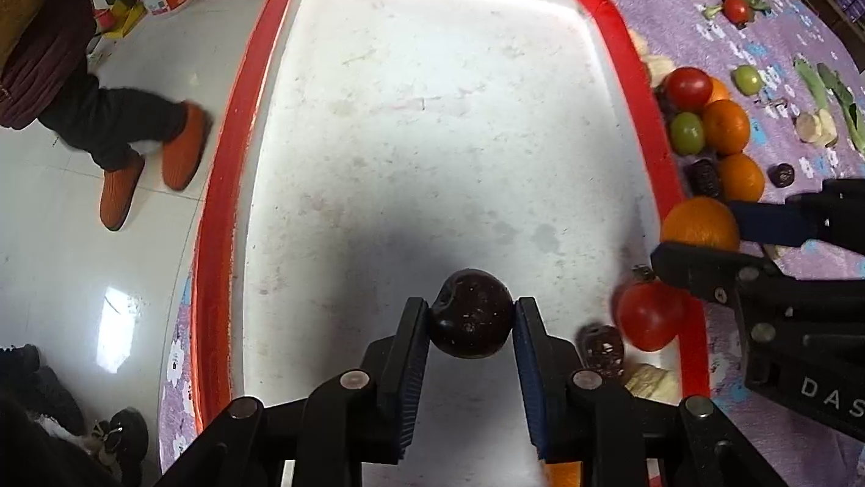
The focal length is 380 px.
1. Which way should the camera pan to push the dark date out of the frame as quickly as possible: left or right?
left
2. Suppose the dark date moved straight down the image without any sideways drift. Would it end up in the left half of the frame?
no
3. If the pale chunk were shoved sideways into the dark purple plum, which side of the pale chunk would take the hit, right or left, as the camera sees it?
left
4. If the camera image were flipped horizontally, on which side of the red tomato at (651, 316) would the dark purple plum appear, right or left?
right
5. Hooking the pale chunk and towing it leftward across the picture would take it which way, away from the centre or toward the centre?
toward the centre
